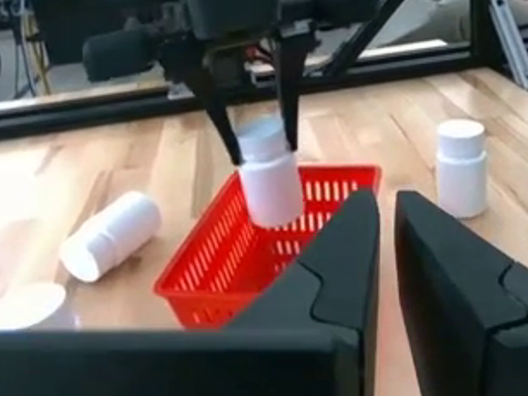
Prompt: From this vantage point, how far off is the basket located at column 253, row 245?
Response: around 16.3 inches

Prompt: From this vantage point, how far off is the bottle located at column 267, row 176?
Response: around 14.2 inches

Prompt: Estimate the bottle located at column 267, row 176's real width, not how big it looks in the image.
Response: around 1.5 inches

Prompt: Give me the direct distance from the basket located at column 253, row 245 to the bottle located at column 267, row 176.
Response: around 3.2 inches

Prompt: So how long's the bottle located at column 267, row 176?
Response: around 2.8 inches

